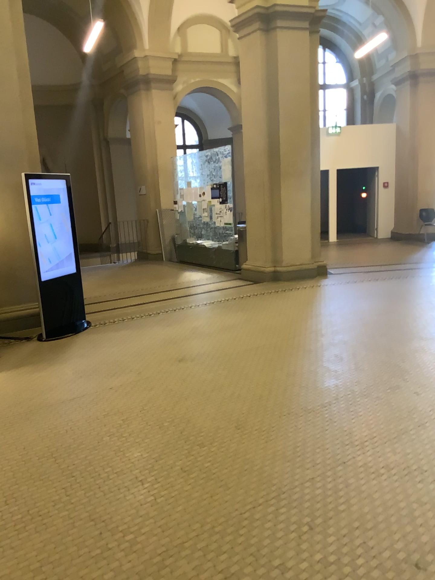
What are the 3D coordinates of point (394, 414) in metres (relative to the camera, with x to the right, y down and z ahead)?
(1.18, 0.87, 3.18)

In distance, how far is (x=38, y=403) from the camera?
11.9 feet

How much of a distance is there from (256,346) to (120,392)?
1491mm

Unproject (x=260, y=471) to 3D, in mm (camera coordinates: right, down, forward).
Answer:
(239, 1019, 2602)

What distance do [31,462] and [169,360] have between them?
1769 millimetres

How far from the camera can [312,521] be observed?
7.18 feet

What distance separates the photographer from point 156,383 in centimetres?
392

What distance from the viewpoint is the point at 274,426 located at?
3102 millimetres

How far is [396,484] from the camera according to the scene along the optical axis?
7.97 feet

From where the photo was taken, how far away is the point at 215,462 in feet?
8.91

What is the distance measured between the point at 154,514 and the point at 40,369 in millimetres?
2463

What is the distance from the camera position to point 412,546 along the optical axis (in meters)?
2.02

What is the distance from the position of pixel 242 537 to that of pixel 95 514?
730 millimetres

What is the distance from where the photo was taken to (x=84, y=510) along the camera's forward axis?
92.9 inches

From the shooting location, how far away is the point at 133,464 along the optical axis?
2736 millimetres

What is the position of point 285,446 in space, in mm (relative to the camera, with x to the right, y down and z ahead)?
(409, 966, 2844)
